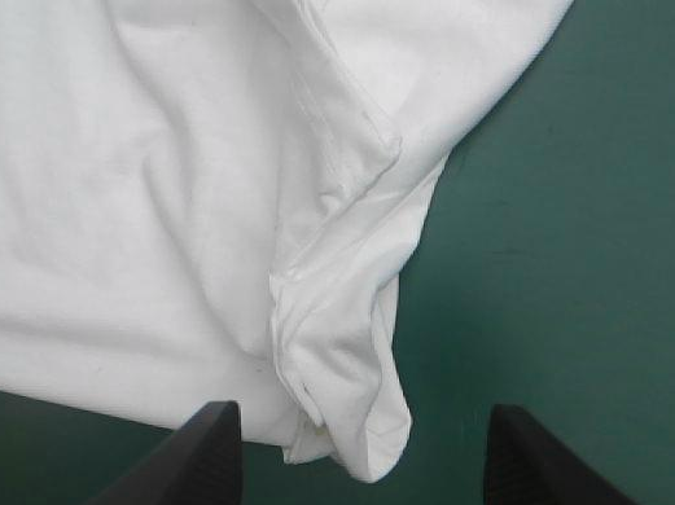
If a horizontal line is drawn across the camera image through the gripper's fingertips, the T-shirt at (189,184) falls above it.
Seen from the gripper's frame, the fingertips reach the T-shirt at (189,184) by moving 0.08 m to the left, 0.01 m up and 0.18 m forward.
